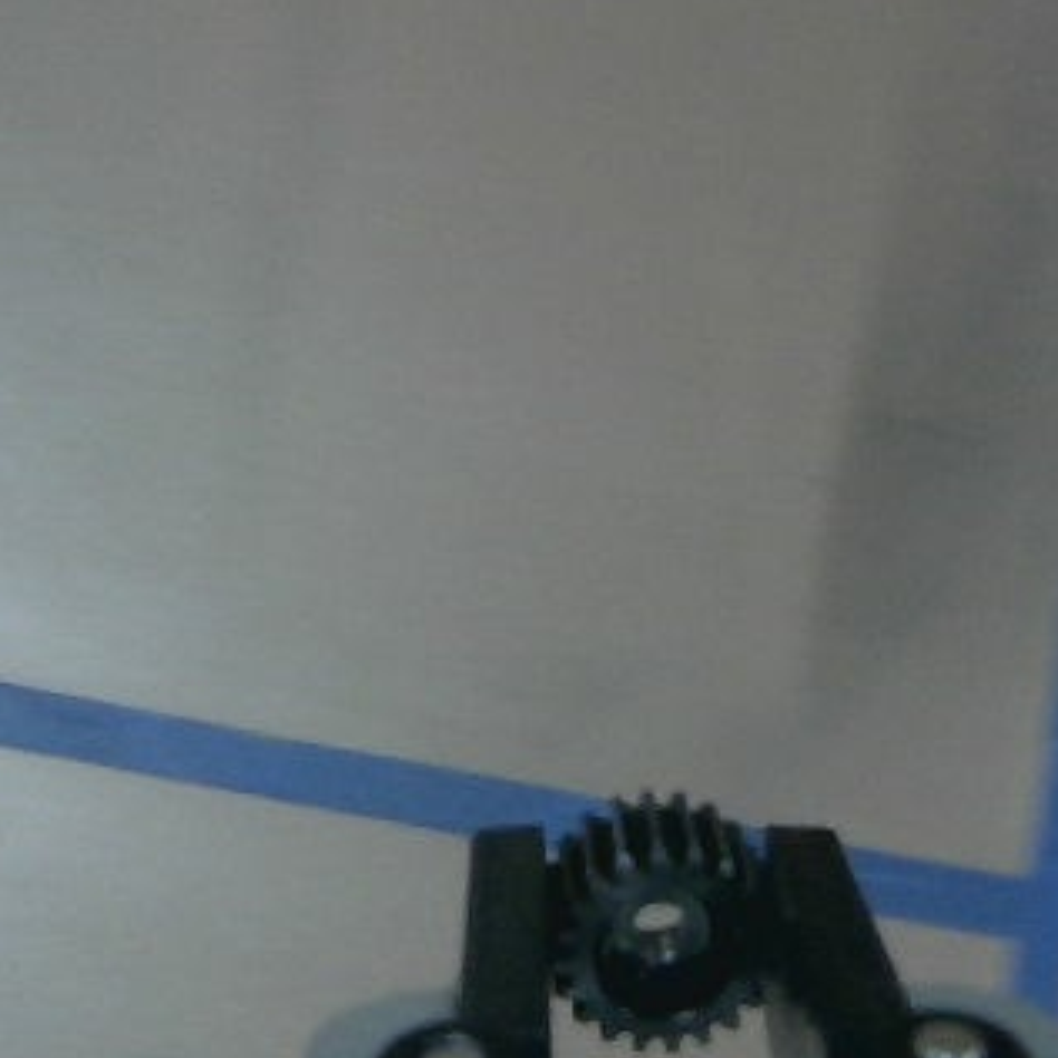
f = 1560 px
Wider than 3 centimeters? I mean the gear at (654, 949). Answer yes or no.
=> no
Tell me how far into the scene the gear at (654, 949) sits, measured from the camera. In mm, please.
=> about 140 millimeters
